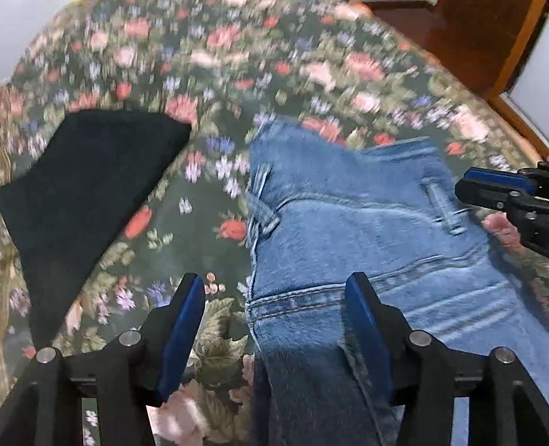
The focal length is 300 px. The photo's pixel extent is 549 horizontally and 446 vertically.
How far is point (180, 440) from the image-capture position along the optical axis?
135mm

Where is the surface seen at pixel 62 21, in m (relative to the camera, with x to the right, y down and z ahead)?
(-0.419, -0.386, 0.383)

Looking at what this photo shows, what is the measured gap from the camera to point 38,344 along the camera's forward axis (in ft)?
0.671

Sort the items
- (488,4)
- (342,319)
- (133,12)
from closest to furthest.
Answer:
(342,319), (133,12), (488,4)

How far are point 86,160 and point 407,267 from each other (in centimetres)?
33.9

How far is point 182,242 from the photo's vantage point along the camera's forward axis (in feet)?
0.665

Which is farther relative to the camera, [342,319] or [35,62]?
[35,62]

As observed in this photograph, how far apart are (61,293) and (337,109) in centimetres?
34.4

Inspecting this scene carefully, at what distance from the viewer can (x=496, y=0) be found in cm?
107.9

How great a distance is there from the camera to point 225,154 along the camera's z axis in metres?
0.244

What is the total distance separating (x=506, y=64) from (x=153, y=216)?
4.973 ft

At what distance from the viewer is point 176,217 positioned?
0.692 feet

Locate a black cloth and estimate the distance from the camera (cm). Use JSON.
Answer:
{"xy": [86, 191], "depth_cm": 27.1}

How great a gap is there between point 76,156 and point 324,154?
30.2 cm

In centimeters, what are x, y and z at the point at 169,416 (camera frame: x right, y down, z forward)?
(-6.1, 11.5, 14.4)

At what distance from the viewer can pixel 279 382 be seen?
12.8cm

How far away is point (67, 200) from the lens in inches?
10.77

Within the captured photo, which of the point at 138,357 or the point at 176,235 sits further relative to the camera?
the point at 176,235

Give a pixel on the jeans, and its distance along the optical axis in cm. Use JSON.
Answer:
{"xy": [352, 230], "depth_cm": 15.9}
